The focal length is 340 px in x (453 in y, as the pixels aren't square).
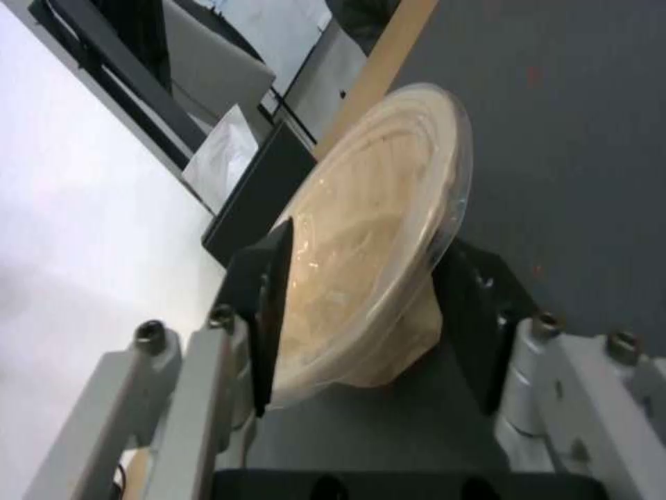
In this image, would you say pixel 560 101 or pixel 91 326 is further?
pixel 91 326

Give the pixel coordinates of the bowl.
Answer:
(374, 207)

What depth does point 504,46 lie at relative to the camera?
0.881ft

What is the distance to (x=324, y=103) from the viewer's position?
2864 mm

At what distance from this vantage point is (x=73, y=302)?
0.575 metres

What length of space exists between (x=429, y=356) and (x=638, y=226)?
0.093m

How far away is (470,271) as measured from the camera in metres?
0.102

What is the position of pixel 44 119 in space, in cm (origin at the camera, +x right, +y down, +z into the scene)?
(-47.3, -16.3, 54.8)

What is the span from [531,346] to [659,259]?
74 mm

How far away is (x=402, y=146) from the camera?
0.162 m

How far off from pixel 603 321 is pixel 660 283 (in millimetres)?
18

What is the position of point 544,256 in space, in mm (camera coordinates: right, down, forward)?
(93, 2, 147)

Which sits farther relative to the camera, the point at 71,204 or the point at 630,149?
the point at 71,204

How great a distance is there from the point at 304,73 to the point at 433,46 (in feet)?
8.428

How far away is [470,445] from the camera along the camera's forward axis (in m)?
0.132

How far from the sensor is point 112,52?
67.8 centimetres

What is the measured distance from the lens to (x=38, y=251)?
55.4 cm

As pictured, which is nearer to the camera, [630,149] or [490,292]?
[490,292]
